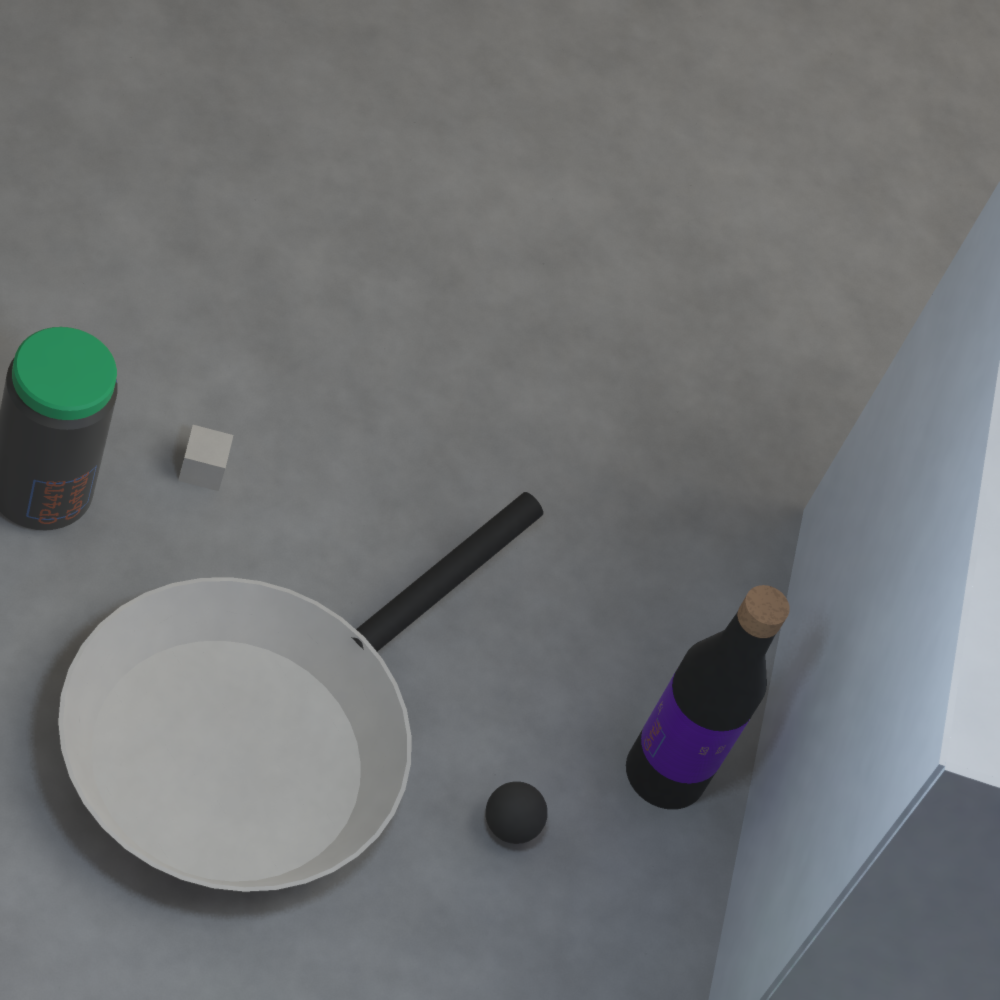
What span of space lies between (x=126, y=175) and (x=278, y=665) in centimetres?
44.4

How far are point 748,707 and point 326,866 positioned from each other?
0.30m

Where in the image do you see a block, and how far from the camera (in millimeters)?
[205,458], 2120 millimeters

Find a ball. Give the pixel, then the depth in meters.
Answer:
(516, 812), 2.011 meters

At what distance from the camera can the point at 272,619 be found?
2066 mm

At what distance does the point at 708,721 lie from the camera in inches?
78.25

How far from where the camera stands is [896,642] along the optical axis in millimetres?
1801

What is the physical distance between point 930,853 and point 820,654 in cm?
36.2

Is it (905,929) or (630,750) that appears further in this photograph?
(630,750)

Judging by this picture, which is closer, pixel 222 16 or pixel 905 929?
pixel 905 929

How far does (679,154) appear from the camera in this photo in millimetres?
2437

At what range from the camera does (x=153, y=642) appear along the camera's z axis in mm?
2047

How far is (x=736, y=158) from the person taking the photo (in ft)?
8.04

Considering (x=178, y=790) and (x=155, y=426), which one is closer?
(x=178, y=790)

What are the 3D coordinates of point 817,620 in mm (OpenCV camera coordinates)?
(222, 84, 2069)

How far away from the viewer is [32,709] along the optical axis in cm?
201.0

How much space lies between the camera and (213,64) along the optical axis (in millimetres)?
2368

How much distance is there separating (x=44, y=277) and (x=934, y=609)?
799mm

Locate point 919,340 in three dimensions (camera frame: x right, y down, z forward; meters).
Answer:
(0.289, -0.110, 2.035)
